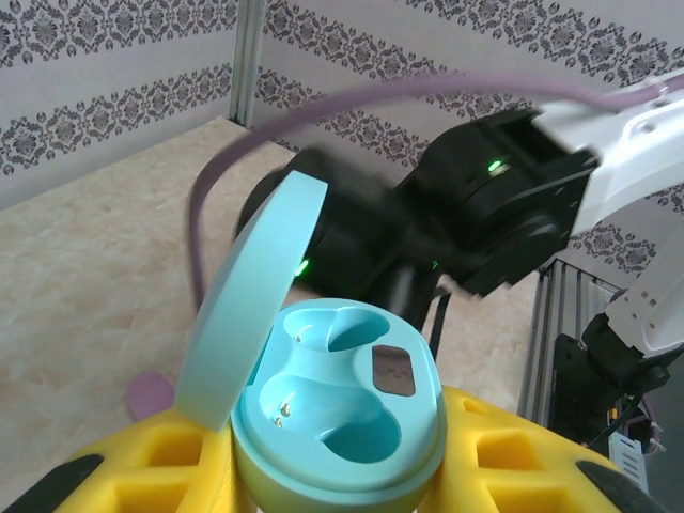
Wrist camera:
Question: Find the depth of the light blue charging case seen at (340,412).
[A] 1.7 cm
[B] 17.3 cm
[C] 8.0 cm
[D] 3.7 cm
Answer: C

Question: How much distance separates the camera from the point at (231,438)?
[A] 7.1 cm
[B] 10.4 cm
Answer: A

Question: the camera and the point at (450,310) more than 27 cm apart?
[A] No
[B] Yes
Answer: B

